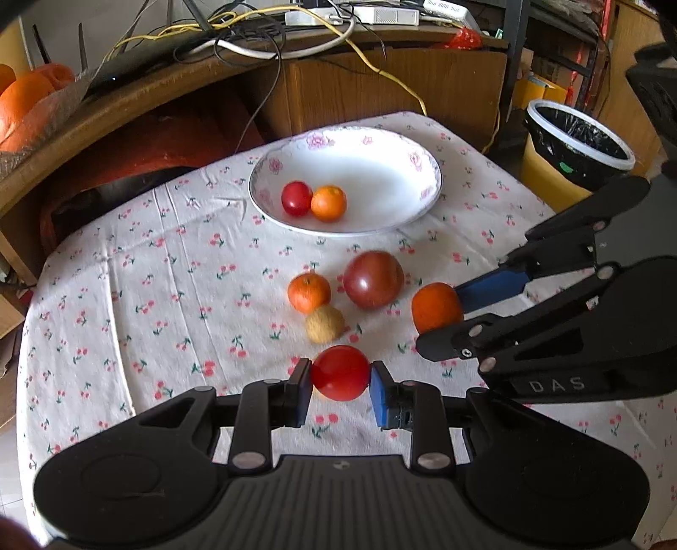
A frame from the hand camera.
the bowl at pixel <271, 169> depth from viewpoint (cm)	30.5
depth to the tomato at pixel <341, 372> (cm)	14.0
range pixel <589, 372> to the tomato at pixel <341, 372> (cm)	10.3
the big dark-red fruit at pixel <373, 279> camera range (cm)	20.6
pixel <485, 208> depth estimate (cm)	28.8
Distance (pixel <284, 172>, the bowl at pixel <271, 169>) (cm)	1.6
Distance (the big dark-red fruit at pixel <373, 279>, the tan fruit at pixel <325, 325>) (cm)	4.3
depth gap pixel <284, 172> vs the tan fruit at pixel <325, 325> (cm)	11.2
